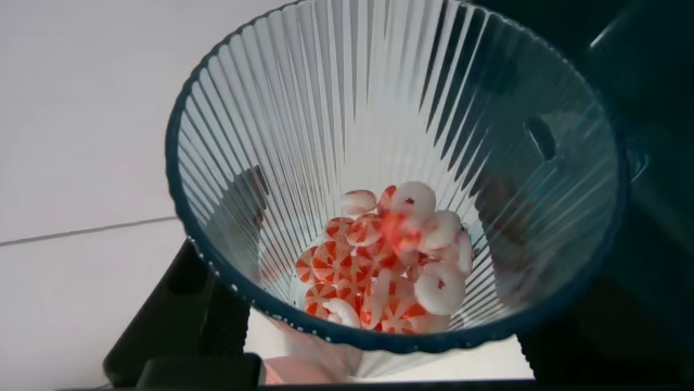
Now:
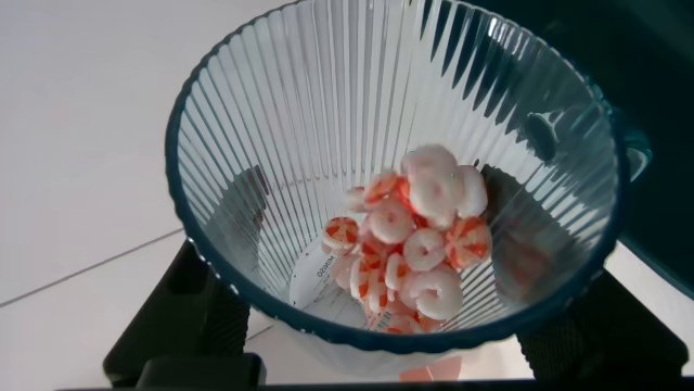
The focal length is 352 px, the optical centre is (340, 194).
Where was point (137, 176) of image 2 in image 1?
[0, 156]
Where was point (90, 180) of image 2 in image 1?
out of view
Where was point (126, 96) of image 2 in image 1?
[26, 56]
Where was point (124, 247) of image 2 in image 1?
out of view
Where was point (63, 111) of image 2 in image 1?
out of view
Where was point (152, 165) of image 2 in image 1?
[29, 149]
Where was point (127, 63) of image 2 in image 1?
[44, 20]
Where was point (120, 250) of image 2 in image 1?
out of view
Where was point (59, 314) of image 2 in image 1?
out of view
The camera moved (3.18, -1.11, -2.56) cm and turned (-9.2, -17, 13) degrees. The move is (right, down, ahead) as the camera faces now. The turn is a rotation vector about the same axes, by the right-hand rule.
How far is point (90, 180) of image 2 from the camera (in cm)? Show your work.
In image 1: out of view, so can't triangulate
Estimated depth ≈ 42.0 cm
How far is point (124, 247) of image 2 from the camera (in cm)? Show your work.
In image 1: out of view, so can't triangulate
Estimated depth ≈ 49.7 cm
